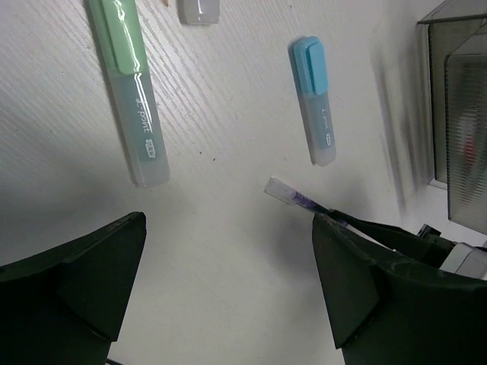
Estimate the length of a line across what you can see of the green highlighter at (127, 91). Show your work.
True size ≈ 2.3 cm
Edges: (112, 95), (152, 86)
Size in pixels = √((152 − 112)² + (95 − 86)²) = 41 px
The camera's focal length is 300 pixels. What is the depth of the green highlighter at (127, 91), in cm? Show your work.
Distance from the camera = focal length × true size / size in pixels = 300 × 2.3 / 41 = 16.8 cm
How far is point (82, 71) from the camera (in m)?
0.17
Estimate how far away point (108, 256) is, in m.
0.11
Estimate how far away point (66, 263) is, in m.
0.08
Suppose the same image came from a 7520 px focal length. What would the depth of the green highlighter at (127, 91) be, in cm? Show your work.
Distance from the camera = focal length × true size / size in pixels = 7520 × 2.3 / 41 = 421.9 cm
